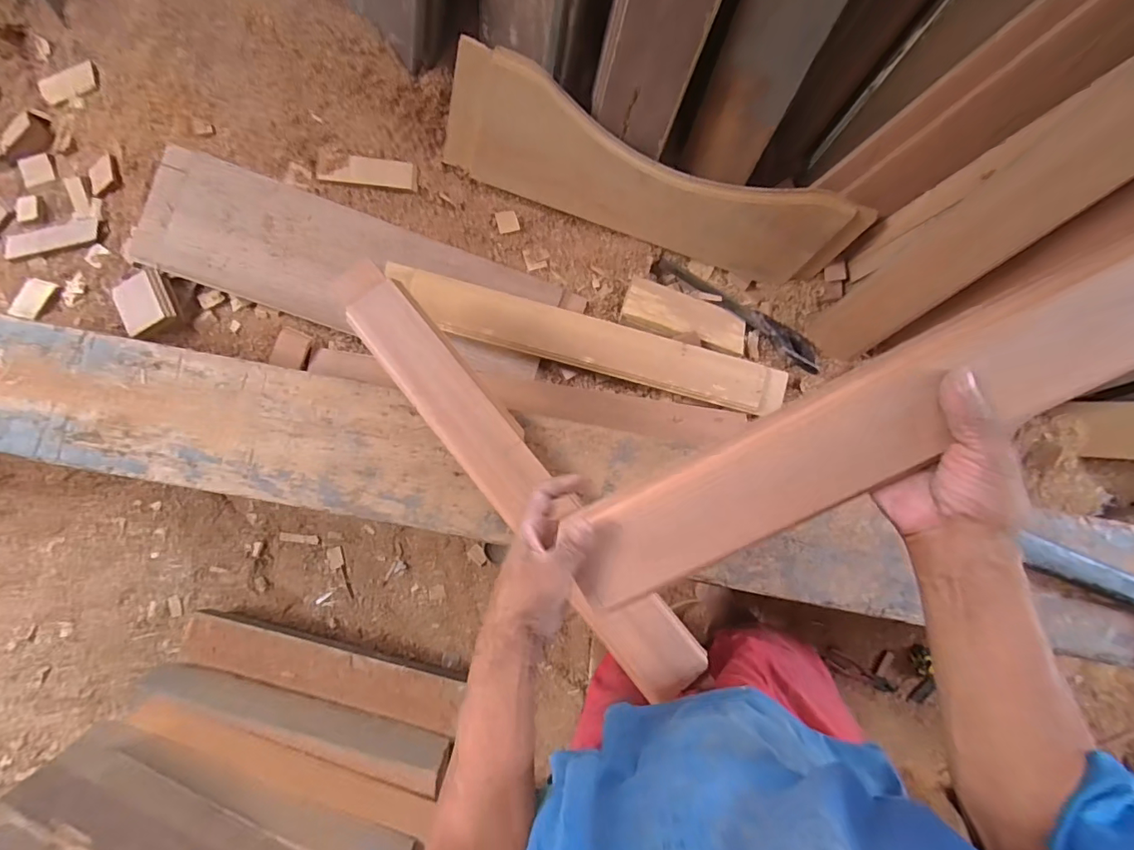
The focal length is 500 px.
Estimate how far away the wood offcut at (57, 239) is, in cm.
86.1
